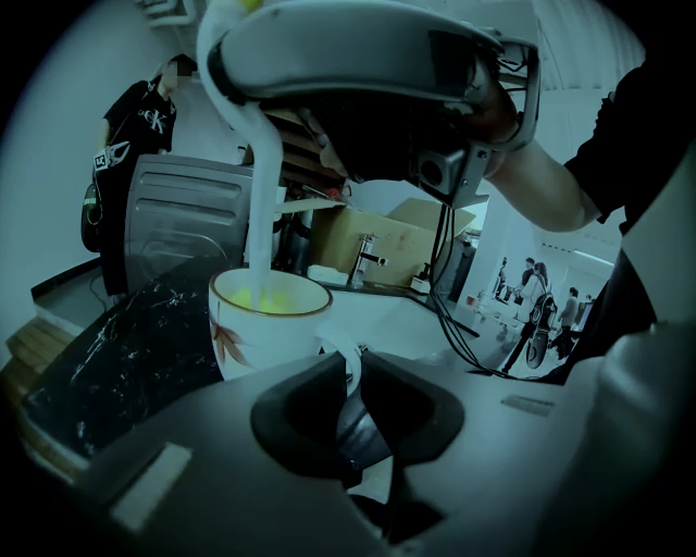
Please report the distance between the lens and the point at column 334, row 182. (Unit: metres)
2.308
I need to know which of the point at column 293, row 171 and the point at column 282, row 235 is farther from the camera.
point at column 293, row 171
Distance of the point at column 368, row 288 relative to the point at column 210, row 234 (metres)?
0.575
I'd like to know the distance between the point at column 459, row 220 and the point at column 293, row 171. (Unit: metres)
2.236
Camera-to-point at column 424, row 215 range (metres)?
0.946
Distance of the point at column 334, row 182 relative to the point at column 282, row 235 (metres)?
1.395
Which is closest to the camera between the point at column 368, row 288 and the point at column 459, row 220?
point at column 368, row 288
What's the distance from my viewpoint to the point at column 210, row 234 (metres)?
0.454
